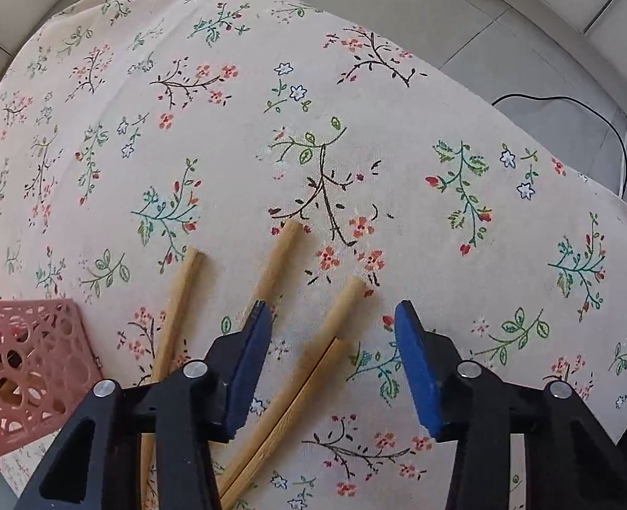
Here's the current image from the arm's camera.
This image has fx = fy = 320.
Looking at this photo, what's the depth of the counter @ [243, 109]? Tell me briefly.
The counter @ [243, 109] sits about 15.0 cm away.
how far the spot at [275, 302] from the counter @ [243, 109]
Tell me briefly.
My estimate is 9.8 cm.
How much further away from here is the spot at [369, 27] than the spot at [475, 352]? Tell me briefly.
by 29.1 cm
